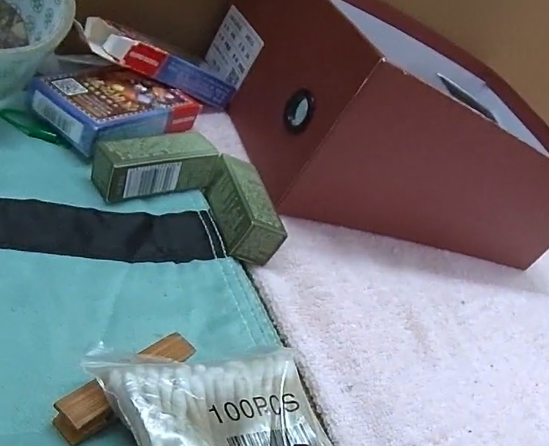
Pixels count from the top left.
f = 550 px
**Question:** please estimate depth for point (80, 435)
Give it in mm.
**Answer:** It's about 154 mm away.

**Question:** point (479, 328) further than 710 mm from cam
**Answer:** no

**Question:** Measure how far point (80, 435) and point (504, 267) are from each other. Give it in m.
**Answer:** They're about 0.385 m apart.

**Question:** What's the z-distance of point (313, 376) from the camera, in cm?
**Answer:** Depth: 22.9 cm.

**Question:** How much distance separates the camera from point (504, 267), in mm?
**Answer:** Looks like 438 mm.

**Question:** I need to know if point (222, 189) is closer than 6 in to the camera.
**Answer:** no

